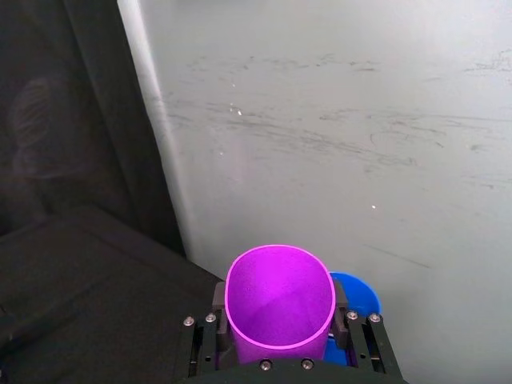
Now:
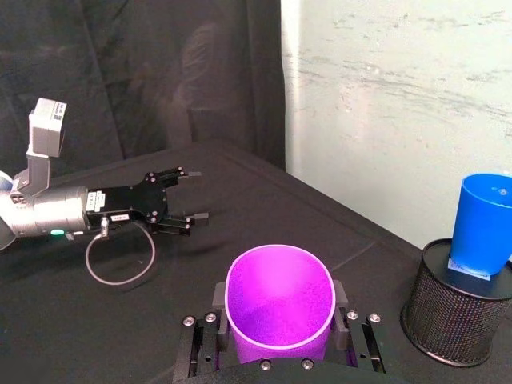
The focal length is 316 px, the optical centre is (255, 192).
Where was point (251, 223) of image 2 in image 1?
[103, 331]
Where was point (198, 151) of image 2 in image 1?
[52, 229]
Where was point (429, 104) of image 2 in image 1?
[293, 143]
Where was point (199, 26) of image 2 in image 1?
[24, 83]
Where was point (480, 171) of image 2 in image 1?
[350, 206]
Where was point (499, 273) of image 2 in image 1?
out of view
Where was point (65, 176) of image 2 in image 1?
out of view
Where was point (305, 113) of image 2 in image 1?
[183, 157]
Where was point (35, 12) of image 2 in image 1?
out of view
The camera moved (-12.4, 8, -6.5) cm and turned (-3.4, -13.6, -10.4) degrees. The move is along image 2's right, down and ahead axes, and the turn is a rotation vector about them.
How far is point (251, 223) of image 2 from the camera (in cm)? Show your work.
Same point in image 1: (103, 331)
Lens distortion: small
Without the rotation = (103, 331) rotated by (3.4, 13.6, 10.4) degrees = (171, 279)
Parallax in x = 171 - 251 = -80 px
Pixels from centre = 171 - 255 = -84 px
Depth = (focal length × move right - pixels from centre × move ahead) / parallax = (316 × (-12.4) - (-84) × (-6.5)) / (-80) = (-3918.4 - 546) / (-80) = -4464.4 / (-80) = 55.8 cm
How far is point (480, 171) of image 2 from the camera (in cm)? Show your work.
Same point in image 1: (350, 206)
Lens distortion: small
Without the rotation = (350, 206) rotated by (3.4, 13.6, 10.4) degrees = (436, 214)
Parallax in x = 436 - 480 = -44 px
Pixels from centre = 436 - 255 = 181 px
Depth = (focal length × move right - pixels from centre × move ahead) / parallax = (316 × (-12.4) - 181 × (-6.5)) / (-44) = (-3918.4 - (-1176.5)) / (-44) = -2741.9 / (-44) = 62.3 cm
